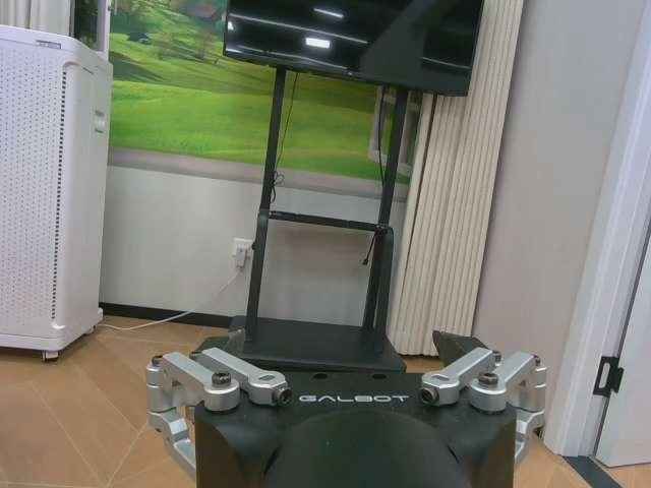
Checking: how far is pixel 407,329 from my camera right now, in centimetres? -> It's roughly 177 cm from the lens.
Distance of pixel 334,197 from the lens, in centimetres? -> Looks like 182 cm.
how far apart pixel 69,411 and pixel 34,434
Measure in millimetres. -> I'd say 113 mm.
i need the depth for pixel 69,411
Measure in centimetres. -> Around 112 cm.
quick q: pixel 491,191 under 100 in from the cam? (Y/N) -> Y
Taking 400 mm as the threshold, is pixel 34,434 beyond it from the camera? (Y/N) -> Y
